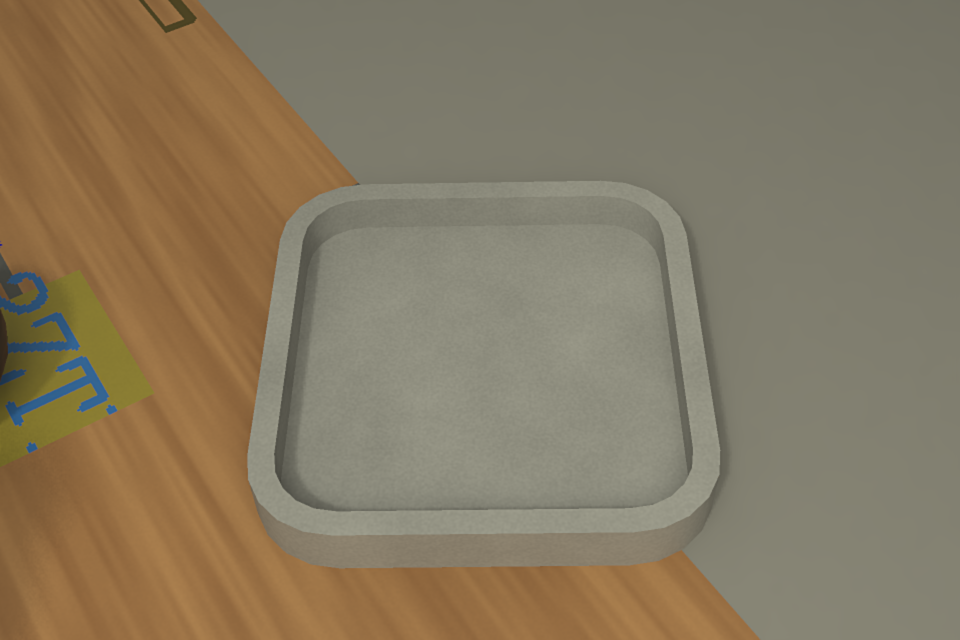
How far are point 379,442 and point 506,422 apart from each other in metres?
0.028

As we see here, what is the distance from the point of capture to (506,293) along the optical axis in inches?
11.57

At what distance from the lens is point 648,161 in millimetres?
329

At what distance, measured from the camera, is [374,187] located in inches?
12.02

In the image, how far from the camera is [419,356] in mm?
282

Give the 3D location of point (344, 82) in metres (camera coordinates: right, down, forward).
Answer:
(-0.039, -0.068, 0.354)

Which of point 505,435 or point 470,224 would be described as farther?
point 470,224

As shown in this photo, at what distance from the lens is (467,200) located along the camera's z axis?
30.3cm

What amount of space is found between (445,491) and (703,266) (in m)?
0.092

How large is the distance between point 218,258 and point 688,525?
0.449 feet

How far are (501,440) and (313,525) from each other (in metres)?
0.047

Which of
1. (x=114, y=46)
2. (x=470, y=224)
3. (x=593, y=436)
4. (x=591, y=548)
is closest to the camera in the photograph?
(x=591, y=548)

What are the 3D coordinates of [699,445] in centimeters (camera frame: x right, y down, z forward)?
(4.5, 2.6, 25.2)

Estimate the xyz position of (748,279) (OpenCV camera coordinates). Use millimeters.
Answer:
(66, -10, 300)

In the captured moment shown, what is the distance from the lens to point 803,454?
26.6 centimetres

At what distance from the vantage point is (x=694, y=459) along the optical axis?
0.250m

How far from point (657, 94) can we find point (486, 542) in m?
0.159

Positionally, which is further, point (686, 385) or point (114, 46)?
point (114, 46)

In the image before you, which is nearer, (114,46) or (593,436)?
(593,436)

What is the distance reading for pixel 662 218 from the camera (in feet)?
0.971

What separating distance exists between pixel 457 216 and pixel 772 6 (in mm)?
135

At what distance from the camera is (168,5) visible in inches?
14.99

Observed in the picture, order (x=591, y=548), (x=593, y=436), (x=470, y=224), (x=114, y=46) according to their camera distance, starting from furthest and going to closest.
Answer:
1. (x=114, y=46)
2. (x=470, y=224)
3. (x=593, y=436)
4. (x=591, y=548)
